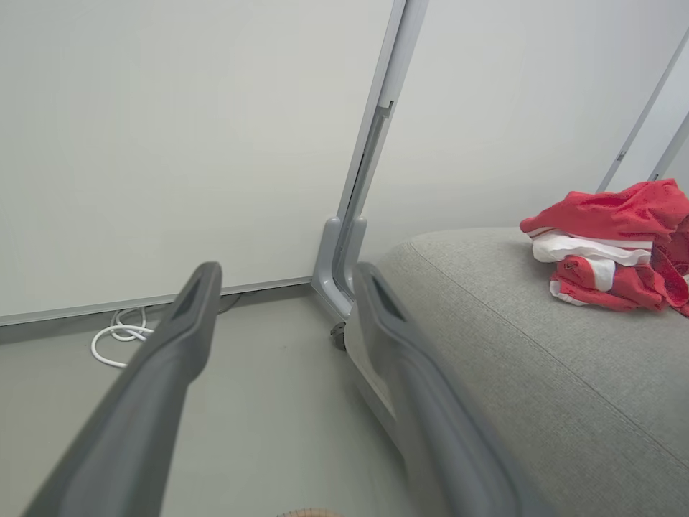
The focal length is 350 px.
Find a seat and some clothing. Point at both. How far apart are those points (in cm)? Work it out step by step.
Seat: pixel (613, 392), depth ≈ 30.4 cm
Clothing: pixel (619, 238), depth ≈ 38.7 cm
Offset in the image plane ≈ 16.3 cm
Depth offset = 38.7 − 30.4 = 8.3 cm
Straight-line distance = √(offset in the image plane² + depth offset²) = √(16.3² + 8.3²) = 18.3 cm
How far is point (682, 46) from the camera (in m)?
1.01
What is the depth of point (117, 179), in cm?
55.8
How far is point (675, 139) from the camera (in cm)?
106.6
